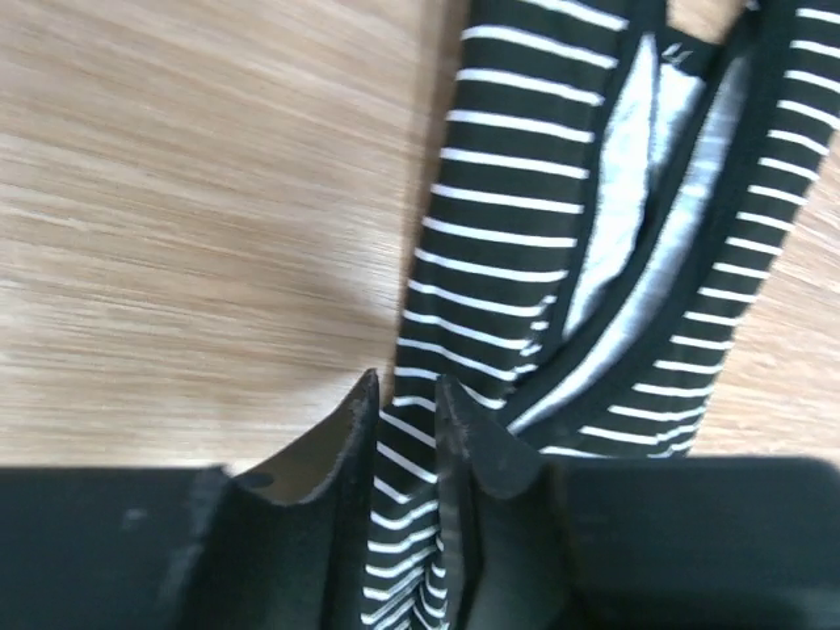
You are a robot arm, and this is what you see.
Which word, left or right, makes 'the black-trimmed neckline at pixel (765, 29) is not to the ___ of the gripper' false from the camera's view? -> Right
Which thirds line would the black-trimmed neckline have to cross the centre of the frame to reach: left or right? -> Left
